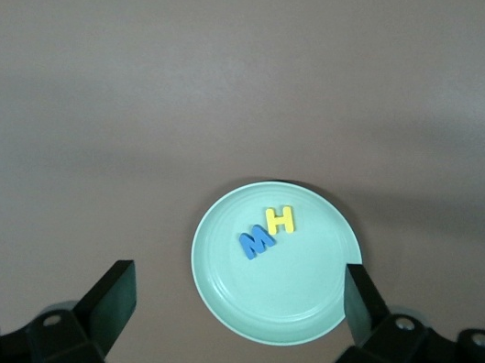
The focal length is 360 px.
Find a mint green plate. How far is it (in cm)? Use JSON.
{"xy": [281, 296], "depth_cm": 43.5}
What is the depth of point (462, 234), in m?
0.401
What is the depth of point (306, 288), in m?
0.429
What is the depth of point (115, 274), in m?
0.134
